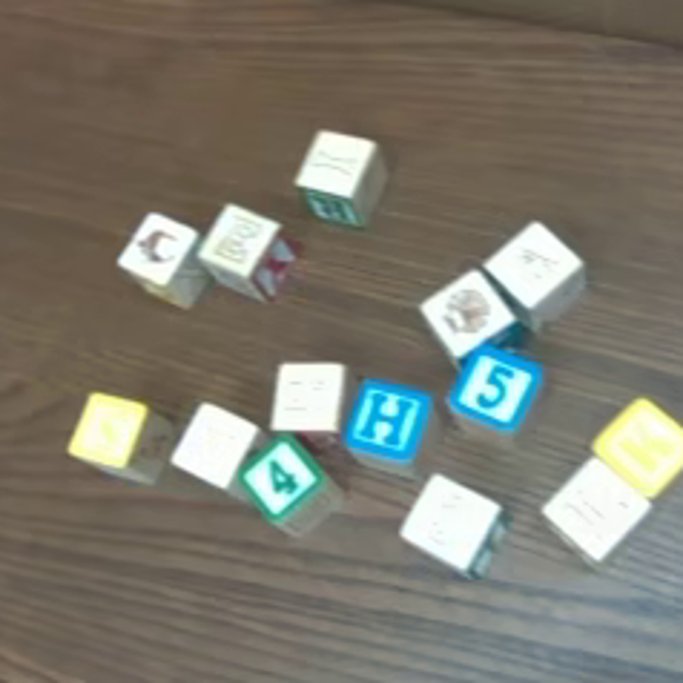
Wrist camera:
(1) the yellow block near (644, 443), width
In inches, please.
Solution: 1.2
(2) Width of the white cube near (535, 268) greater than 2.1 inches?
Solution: No.
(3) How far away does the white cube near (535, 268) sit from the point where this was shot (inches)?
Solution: 15.4
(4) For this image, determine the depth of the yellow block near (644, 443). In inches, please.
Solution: 14.0
